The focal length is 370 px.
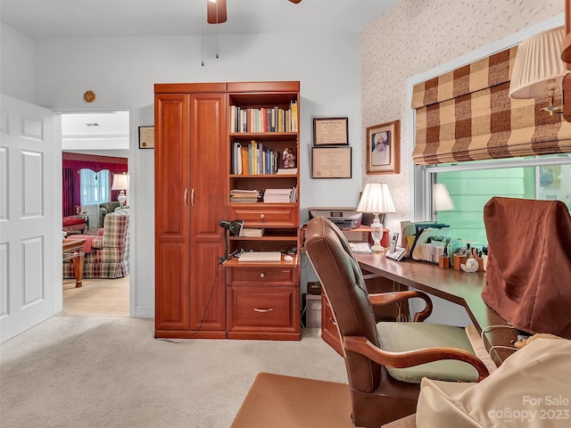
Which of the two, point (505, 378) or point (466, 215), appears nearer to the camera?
point (505, 378)

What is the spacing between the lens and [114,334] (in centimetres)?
323

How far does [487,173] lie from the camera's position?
243 cm

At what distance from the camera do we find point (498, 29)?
2.20 meters

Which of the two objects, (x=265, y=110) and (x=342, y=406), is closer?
(x=342, y=406)

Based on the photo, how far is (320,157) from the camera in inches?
138

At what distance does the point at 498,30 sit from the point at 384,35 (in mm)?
1132

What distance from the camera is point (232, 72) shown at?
139 inches

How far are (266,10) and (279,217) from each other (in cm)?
171

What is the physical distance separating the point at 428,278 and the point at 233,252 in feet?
5.68

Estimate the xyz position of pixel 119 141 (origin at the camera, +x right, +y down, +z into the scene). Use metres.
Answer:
(-2.98, -1.30, 6.72)

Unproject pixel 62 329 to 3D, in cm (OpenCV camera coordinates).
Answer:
(-200, 104, 336)

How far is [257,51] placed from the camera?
3514 millimetres

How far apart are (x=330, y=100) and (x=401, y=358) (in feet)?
8.76

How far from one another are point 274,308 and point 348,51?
2.41 m

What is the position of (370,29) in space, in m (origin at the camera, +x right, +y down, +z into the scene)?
(0.75, -1.63, 3.32)

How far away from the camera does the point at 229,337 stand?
3.12m

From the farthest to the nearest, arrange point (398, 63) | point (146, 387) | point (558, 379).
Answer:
point (398, 63) → point (146, 387) → point (558, 379)

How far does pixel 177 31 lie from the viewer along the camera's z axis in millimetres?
3461

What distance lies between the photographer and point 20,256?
326cm

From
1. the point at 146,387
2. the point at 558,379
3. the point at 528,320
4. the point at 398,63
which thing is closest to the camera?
the point at 558,379

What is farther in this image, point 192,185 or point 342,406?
point 192,185

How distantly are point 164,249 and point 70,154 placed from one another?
22.8ft
